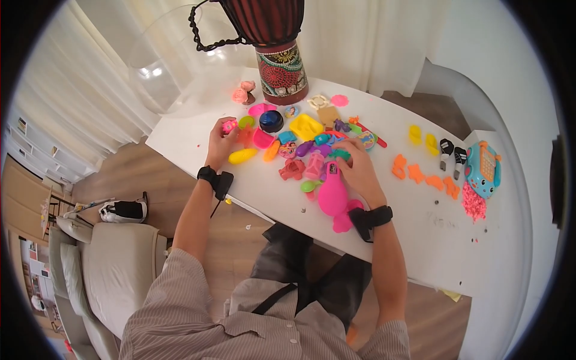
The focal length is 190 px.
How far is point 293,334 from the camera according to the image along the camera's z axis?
254 millimetres

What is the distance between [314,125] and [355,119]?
11.7cm

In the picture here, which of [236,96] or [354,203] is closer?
[354,203]

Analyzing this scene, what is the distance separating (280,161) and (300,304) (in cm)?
36.8

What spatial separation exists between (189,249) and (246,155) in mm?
273

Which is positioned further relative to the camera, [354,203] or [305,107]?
[305,107]

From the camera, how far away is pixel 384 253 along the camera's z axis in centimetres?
30.4

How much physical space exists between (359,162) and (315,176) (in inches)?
4.27

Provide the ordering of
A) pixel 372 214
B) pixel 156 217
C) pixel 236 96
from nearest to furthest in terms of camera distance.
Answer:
pixel 372 214
pixel 236 96
pixel 156 217

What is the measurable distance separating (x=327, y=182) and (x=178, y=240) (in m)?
0.344

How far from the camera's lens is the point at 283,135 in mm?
476

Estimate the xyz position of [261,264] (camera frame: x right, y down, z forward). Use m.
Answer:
(-0.068, 0.255, 0.526)

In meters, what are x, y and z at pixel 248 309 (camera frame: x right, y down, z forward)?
(-0.090, 0.322, 0.376)

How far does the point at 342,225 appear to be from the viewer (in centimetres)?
39.3

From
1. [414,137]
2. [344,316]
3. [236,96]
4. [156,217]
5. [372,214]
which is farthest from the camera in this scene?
[156,217]

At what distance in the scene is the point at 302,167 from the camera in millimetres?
444

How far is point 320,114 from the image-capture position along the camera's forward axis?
498mm

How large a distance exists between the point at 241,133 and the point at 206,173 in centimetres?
16.1

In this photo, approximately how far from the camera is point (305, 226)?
0.411m

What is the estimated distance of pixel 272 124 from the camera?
0.485 m

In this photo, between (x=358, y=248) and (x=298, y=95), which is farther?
(x=298, y=95)

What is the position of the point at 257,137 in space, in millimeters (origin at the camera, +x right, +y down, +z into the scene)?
(-71, -115, 477)

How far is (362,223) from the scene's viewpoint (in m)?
0.351
